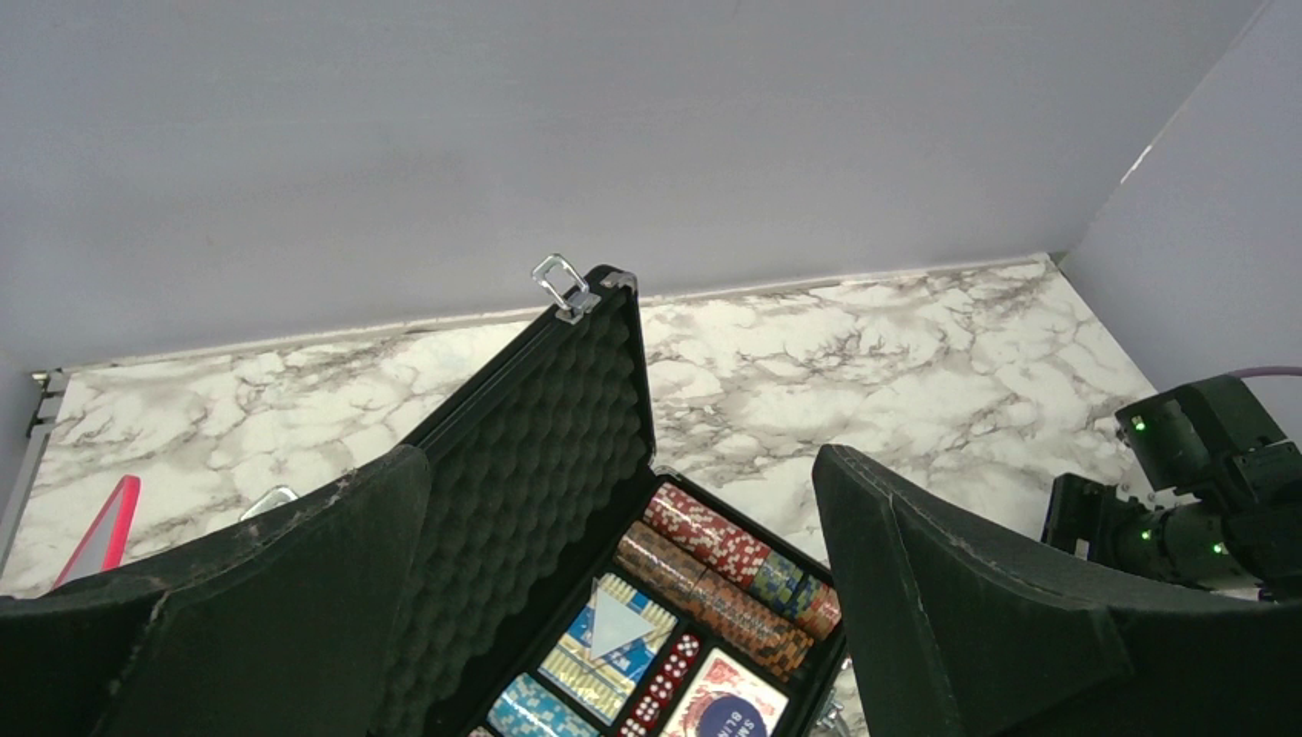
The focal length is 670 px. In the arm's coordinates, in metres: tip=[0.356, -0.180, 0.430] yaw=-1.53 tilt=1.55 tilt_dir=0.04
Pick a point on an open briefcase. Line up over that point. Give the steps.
Open briefcase: at (522, 461)
Where the gripper would land: below the picture
Gap right in the picture ≈ -0.049 m
Gap up in the picture ≈ 0.149 m
Picture right, in the arm's axes = (cos(yaw), sin(yaw)) = (cos(-1.53), sin(-1.53)) = (0.041, -0.999)
Picture up, in the arm's axes = (-sin(yaw), cos(yaw)) = (0.999, 0.041)
Move = gap right × picture right + gap up × picture up = -0.049 × (0.041, -0.999) + 0.149 × (0.999, 0.041) = (0.147, 0.055) m
Target = tip + move = (0.356, -0.180) + (0.147, 0.055) = (0.503, -0.125) m
Distance to move = √(0.147² + 0.055²) = 0.157 m
Lined up already (within 0.02 m)? 0.157 ≥ 0.02, so no
